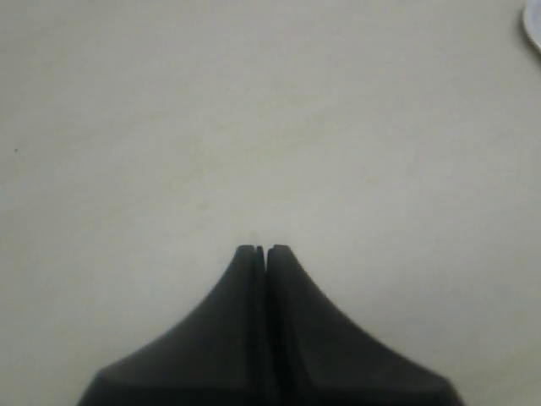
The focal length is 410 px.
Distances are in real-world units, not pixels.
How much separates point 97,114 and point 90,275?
146mm

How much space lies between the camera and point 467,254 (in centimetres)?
33.0

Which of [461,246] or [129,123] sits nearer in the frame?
[461,246]

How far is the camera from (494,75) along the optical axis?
1.184 feet

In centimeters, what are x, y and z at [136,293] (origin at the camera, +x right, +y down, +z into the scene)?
(-11.0, 9.0, 34.7)

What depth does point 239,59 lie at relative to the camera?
389 millimetres

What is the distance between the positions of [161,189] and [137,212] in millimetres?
28

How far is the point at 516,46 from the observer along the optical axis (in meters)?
0.365

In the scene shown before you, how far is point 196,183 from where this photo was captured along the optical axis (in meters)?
0.365

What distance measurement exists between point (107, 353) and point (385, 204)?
255 millimetres

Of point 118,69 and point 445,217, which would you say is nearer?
point 445,217

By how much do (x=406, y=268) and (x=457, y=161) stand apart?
0.327 feet

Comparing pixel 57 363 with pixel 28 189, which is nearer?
pixel 57 363

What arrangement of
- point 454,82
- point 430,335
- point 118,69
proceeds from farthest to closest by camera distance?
point 118,69 → point 454,82 → point 430,335

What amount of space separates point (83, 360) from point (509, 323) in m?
0.332

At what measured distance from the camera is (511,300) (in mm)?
319

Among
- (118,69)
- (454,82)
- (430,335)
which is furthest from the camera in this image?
(118,69)

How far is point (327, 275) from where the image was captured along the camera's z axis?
335 millimetres

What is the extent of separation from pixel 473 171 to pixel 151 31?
31.8 cm

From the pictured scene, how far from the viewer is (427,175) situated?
34.7 cm

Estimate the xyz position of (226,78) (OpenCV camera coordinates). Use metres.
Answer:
(-0.040, -0.098, 0.386)

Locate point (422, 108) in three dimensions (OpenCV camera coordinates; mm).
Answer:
(132, -65, 361)

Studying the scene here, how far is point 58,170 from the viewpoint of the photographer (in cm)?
38.0
